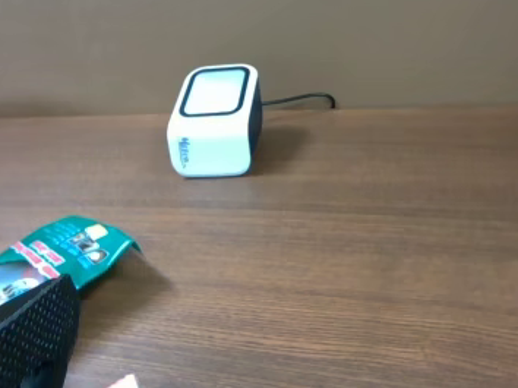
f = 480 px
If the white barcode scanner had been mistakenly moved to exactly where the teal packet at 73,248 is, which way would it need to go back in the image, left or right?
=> right
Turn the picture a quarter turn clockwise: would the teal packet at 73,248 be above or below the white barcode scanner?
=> above
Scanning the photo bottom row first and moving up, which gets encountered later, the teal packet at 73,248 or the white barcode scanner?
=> the white barcode scanner
